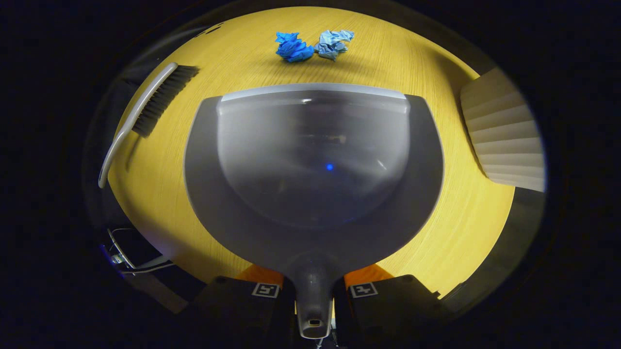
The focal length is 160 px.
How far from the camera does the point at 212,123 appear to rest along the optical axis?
0.120 m

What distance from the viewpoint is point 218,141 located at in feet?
0.421

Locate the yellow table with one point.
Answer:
(451, 232)

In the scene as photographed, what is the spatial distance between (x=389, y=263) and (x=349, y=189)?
109 millimetres

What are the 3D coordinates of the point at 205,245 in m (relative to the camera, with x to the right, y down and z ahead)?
(-0.127, 0.090, 0.137)

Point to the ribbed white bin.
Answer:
(504,141)

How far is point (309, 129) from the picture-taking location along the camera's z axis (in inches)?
5.10

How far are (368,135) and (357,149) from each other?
1.9 centimetres

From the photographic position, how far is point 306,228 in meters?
0.135

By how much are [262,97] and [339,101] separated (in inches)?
2.83

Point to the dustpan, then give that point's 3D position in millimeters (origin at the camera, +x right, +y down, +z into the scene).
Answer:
(315,160), at (3, -17, 132)

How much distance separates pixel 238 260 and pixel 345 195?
0.469 ft

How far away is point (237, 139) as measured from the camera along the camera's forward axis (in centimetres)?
13.1

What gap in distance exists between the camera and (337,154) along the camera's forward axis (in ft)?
0.430

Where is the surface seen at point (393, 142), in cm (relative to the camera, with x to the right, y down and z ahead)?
(7.8, -3.9, 12.9)

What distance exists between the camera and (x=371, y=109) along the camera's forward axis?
0.125 meters

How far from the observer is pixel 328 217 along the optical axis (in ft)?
0.445

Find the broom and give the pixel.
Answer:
(146, 113)
